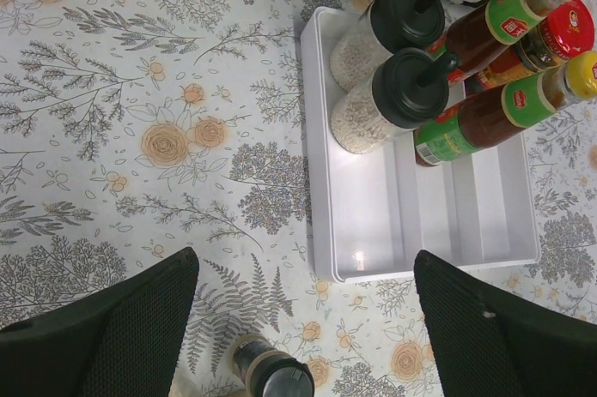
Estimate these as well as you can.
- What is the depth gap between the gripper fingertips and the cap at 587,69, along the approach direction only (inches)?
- 6.1 in.
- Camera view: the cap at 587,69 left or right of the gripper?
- Right.
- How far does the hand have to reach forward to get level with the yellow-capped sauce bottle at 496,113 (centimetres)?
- 18.2 cm.
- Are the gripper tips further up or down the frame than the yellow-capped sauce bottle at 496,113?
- Down.
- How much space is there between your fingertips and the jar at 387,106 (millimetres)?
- 195 mm.
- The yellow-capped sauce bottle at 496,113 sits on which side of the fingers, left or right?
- Right.
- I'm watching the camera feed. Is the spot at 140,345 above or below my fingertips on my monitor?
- Below.
